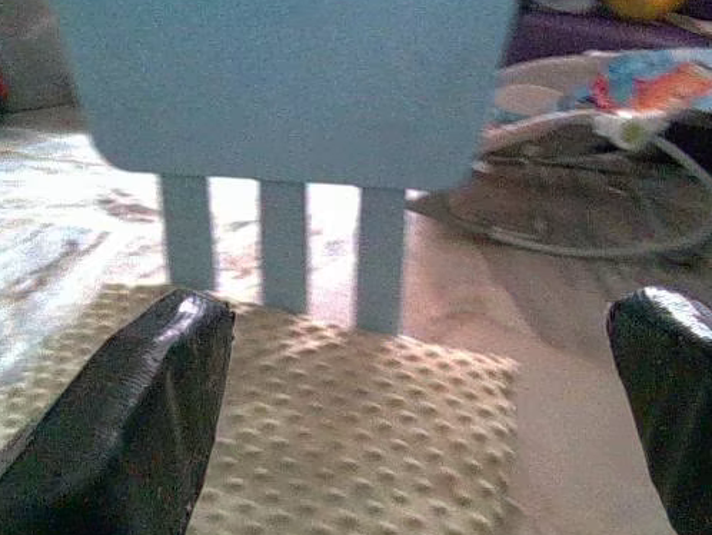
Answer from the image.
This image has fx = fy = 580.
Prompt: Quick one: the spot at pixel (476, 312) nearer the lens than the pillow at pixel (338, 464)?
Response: No.

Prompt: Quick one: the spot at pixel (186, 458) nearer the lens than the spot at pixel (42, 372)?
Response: Yes.

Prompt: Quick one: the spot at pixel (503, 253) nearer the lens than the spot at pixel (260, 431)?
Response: No.

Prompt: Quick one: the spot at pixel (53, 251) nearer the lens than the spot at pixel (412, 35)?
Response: No.

